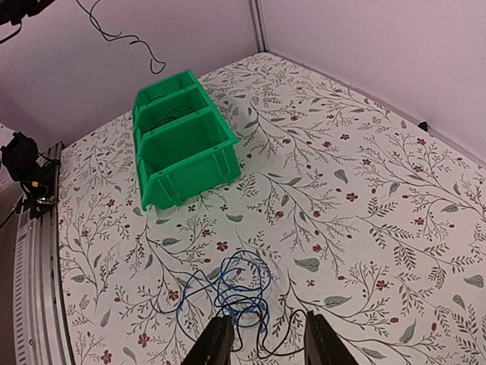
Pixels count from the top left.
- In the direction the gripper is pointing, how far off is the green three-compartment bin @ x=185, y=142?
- 0.421 m.
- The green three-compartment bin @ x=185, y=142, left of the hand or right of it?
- Left.
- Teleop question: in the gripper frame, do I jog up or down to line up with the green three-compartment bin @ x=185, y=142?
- Down.
